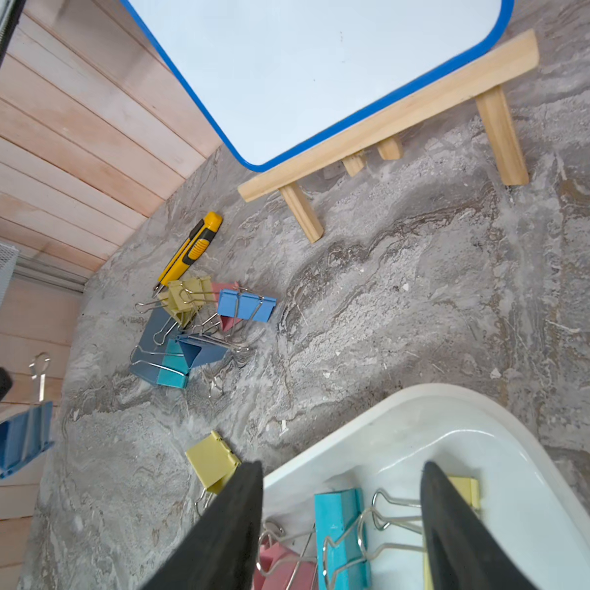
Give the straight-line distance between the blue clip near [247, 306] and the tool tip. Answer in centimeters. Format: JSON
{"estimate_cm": 25.7}

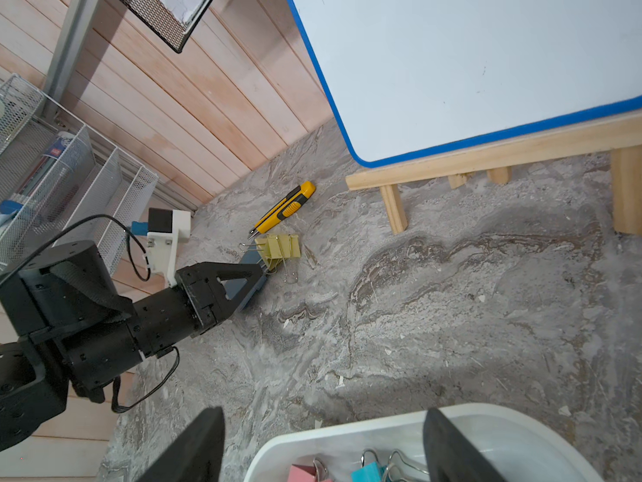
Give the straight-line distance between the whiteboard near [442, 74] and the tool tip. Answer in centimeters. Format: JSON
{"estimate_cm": 21.8}

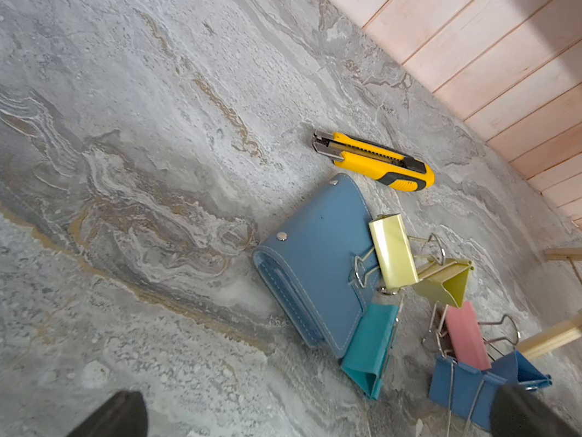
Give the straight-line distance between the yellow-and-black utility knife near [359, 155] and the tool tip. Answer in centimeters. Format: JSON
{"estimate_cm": 22.8}

